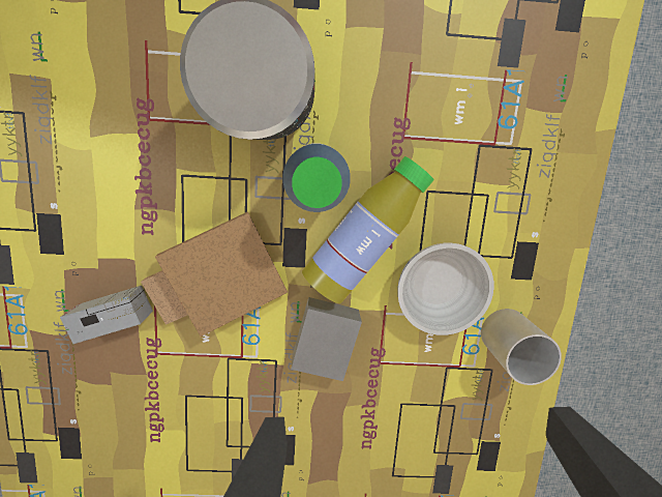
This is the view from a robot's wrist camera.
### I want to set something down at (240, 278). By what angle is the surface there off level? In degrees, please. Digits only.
13

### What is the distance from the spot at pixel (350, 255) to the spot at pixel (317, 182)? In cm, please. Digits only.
8.9

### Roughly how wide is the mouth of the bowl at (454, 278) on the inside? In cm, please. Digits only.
7.3

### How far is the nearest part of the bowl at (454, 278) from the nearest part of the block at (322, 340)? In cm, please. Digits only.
3.5

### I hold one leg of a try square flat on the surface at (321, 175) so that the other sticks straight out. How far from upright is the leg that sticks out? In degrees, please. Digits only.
0

